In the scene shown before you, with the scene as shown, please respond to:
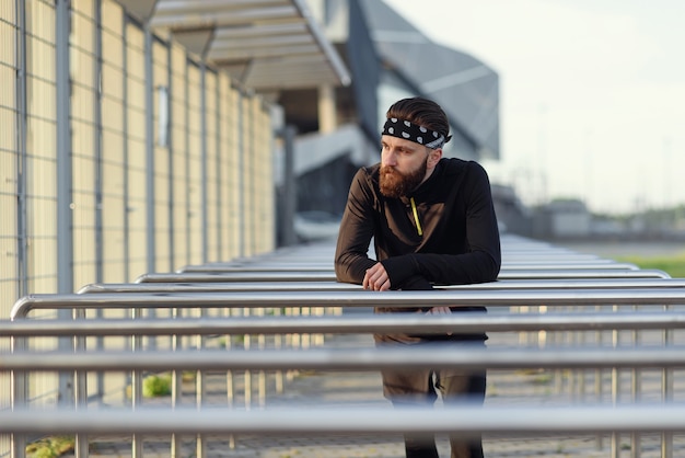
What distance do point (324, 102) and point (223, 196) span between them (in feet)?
101

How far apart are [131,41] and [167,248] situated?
7.14 ft

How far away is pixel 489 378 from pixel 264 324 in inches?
278

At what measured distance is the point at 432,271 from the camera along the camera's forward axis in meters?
3.41

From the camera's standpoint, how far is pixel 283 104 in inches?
1911

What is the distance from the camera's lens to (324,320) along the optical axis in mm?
2264

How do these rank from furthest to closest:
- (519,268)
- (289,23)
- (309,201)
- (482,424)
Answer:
1. (309,201)
2. (289,23)
3. (519,268)
4. (482,424)

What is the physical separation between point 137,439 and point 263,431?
7.73ft

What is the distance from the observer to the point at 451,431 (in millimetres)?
1451

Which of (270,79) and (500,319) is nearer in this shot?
(500,319)

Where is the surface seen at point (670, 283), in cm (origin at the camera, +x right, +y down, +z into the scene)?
(117, 19, 347)

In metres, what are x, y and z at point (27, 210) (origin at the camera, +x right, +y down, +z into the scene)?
(-1.89, -0.11, 5.84)

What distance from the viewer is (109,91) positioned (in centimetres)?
779

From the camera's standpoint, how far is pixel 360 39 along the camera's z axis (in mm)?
43812

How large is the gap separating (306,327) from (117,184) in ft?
19.6

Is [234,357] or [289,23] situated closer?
[234,357]

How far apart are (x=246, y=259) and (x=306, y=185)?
3084cm

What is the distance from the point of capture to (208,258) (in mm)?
11828

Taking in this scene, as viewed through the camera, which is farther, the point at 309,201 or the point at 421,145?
the point at 309,201

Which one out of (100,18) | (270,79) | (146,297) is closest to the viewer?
(146,297)

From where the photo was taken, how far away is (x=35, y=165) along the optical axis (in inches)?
237

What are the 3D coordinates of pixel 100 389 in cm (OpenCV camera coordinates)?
(-179, 119, 719)

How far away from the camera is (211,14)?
980cm
